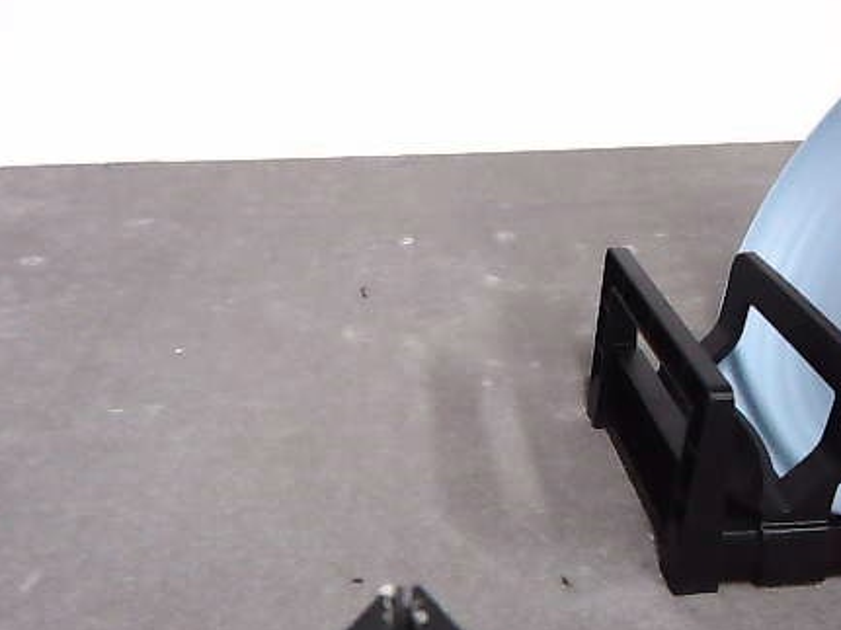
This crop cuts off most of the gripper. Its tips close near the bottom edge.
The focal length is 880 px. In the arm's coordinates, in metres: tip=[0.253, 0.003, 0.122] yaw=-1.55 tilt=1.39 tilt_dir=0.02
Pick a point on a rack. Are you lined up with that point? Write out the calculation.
Rack: pixel (703, 457)
Where the gripper would land if lowered vertically: below the picture
Error right in the picture ≈ 0.093 m
Error up in the picture ≈ 0.134 m
Picture right, in the arm's axes = (cos(yaw), sin(yaw)) = (cos(-1.55), sin(-1.55)) = (0.021, -1.000)
Picture up, in the arm's axes = (-sin(yaw), cos(yaw)) = (1.000, 0.021)
Move = error right × picture right + error up × picture up = 0.093 × (0.021, -1.000) + 0.134 × (1.000, 0.021) = (0.136, -0.090) m
Target = tip + move = (0.253, 0.003) + (0.136, -0.090) = (0.389, -0.087) m
Length of the move = √(0.136² + (-0.090)²) = 0.163 m
Lined up (within 0.02 m)? 0.163 ≥ 0.02, so no
